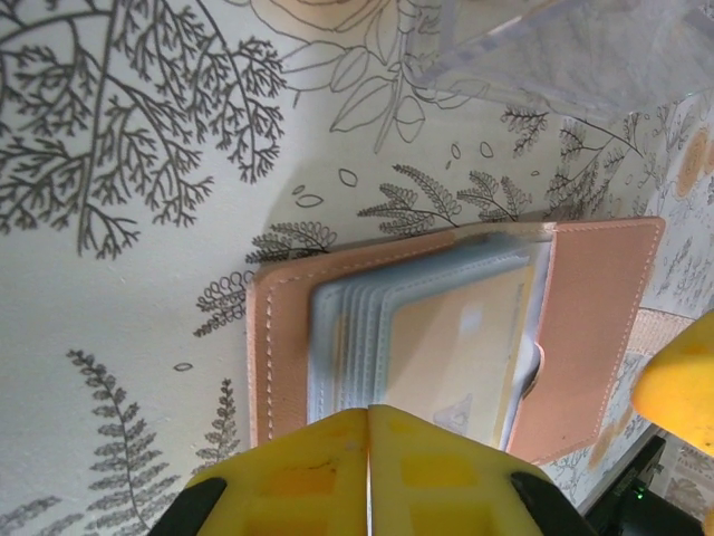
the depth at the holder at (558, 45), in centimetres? 12.4
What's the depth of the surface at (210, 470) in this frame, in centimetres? 6.7
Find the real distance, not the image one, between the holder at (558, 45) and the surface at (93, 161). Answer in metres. 0.123
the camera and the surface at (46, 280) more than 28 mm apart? yes
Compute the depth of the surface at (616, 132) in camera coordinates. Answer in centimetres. 16.9
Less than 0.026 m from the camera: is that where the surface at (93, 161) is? no
